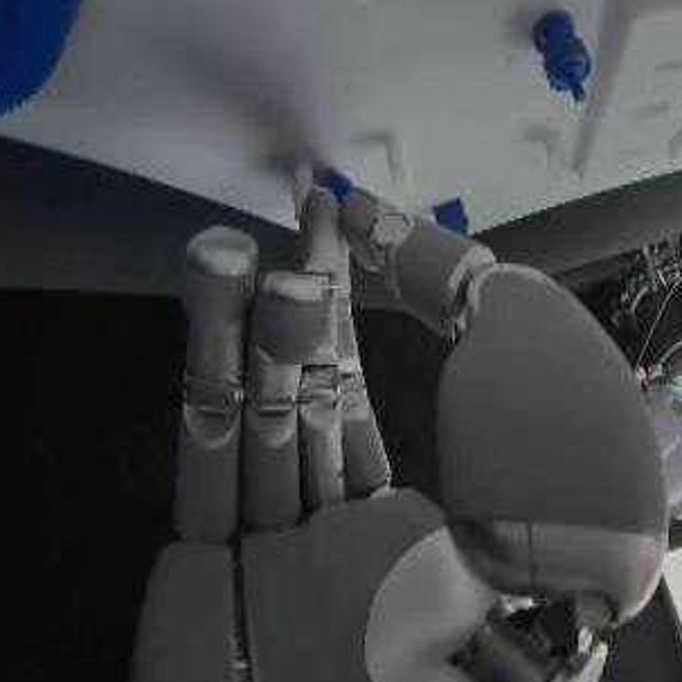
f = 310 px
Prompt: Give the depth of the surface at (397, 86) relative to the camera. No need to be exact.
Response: 9 centimetres.

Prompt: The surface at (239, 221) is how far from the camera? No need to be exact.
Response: 16 centimetres.

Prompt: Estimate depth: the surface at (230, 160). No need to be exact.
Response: 11 centimetres.

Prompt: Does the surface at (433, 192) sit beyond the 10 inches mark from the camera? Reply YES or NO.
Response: NO.

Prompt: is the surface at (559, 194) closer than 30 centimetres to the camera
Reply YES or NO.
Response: YES.

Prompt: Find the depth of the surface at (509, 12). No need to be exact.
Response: 6 centimetres.

